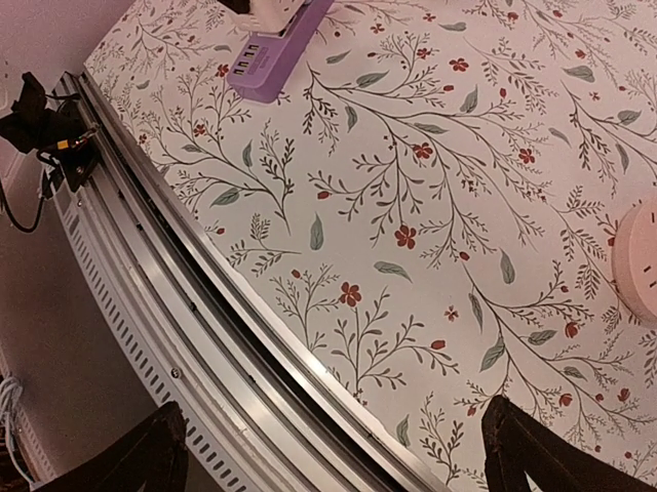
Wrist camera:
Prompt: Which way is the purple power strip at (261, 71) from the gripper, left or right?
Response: Left, that's it.

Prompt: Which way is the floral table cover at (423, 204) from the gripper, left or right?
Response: Right, that's it.

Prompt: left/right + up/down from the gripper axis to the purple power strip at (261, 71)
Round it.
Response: Move the gripper 3 in left and 4 in up.

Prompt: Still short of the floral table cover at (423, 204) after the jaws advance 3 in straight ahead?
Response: Yes

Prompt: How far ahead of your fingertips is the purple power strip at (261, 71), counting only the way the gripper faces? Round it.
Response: Around 11 in to go.

